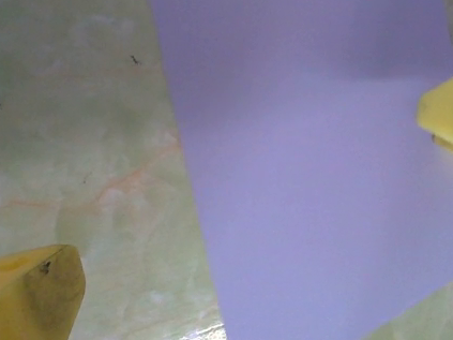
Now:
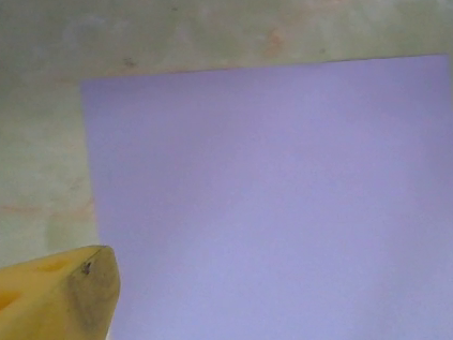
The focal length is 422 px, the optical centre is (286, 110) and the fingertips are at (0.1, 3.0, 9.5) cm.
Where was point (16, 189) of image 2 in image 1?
[27, 184]
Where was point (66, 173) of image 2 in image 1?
[77, 167]
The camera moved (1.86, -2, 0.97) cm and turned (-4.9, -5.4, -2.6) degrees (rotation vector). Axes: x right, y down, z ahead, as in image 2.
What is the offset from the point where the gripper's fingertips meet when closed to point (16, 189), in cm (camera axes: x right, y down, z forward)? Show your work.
Same point in image 1: (27, 184)
Lens distortion: small
Without the rotation = (27, 184) rotated by (4.9, 5.4, 2.6) degrees = (79, 134)
Disparity in x = 79 − 16 = 63 px
Pixels from centre = 79 − 286 = -207 px
Depth = (focal length × move right − pixels from centre × move ahead) ÷ disparity = (422 × 1.86 − (-207) × 0.97) ÷ 63 = (784.92 − (-200.79)) ÷ 63 = 985.71 ÷ 63 = 15.6 cm
Right of the camera = (x − centre x) × depth ÷ focal length = (16 − 286) × 15.6 ÷ 422 = -10.0 cm
Down from the camera = (y − centre y) × depth ÷ focal length = (189 − 110) × 15.6 ÷ 422 = 2.9 cm
Offset = (right, down, depth) − fingertips = (-10.0, 2.9, 15.6) − (0.1, 3.0, 9.5) = (-10.1, -0.1, 6.1) cm
If I closed now, would that point be between the fingertips? no
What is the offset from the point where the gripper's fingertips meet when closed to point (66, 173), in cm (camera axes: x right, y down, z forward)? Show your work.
Same point in image 1: (77, 167)
Lens distortion: small
Without the rotation = (77, 167) rotated by (4.9, 5.4, 2.6) degrees = (124, 121)
Disparity in x = 124 − 66 = 58 px
Pixels from centre = 124 − 286 = -162 px
Depth = (focal length × move right − pixels from centre × move ahead) ÷ disparity = (422 × 1.86 − (-162) × 0.97) ÷ 58 = (784.92 − (-157.14)) ÷ 58 = 942.06 ÷ 58 = 16.2 cm
Right of the camera = (x − centre x) × depth ÷ focal length = (66 − 286) × 16.2 ÷ 422 = -8.4 cm
Down from the camera = (y − centre y) × depth ÷ focal length = (173 − 110) × 16.2 ÷ 422 = 2.4 cm
Offset = (right, down, depth) − fingertips = (-8.4, 2.4, 16.2) − (0.1, 3.0, 9.5) = (-8.5, -0.6, 6.7) cm
If I closed now, would that point be between the fingertips? no
